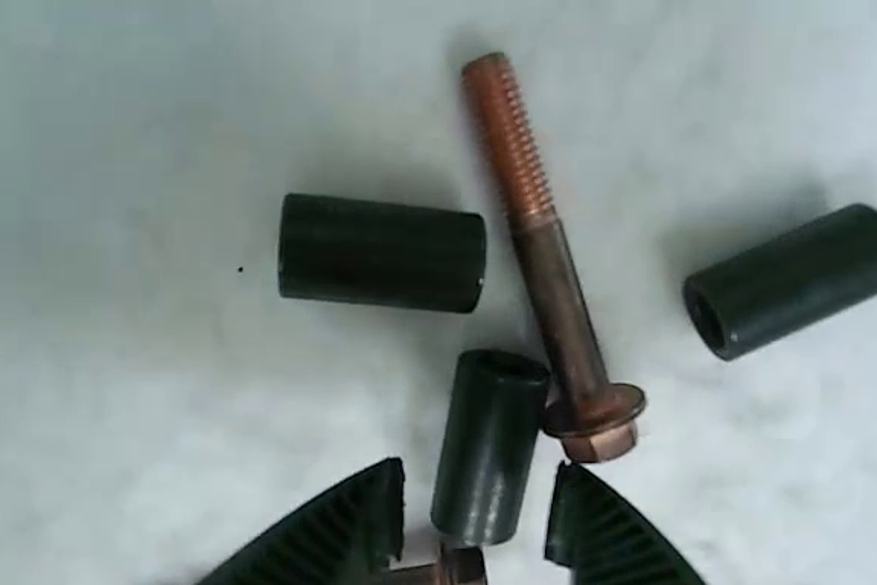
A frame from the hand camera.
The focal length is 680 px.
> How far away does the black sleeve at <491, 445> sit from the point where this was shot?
5.0 in.
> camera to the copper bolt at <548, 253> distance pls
4.9 in.
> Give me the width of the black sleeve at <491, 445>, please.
0.7 in.
